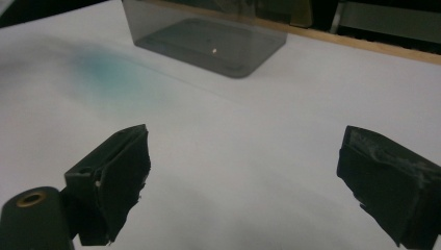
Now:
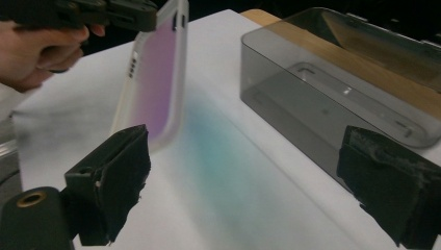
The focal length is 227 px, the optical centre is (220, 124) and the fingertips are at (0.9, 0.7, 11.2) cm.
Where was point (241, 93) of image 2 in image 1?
[135, 42]
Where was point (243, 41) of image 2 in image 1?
out of view
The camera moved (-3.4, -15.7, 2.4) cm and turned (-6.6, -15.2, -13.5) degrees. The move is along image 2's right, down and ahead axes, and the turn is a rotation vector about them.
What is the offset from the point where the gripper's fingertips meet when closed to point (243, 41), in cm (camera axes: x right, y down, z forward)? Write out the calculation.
Match in image 1: out of view, so can't triangulate
Depth: about 30.2 cm
Right of the camera: about 3.2 cm
Down from the camera: about -11.1 cm
From the fingertips = (right, down, depth) - fingertips = (3.2, -11.1, 30.2) - (0.9, 0.7, 11.2) = (2.3, -11.8, 19.0) cm
Between the fingers? no
